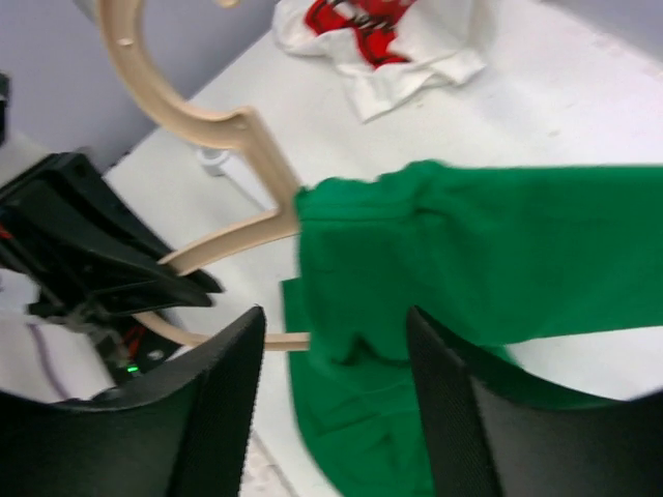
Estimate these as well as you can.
Find any shirt and give the pixel. <466, 260>
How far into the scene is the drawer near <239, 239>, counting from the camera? not in frame
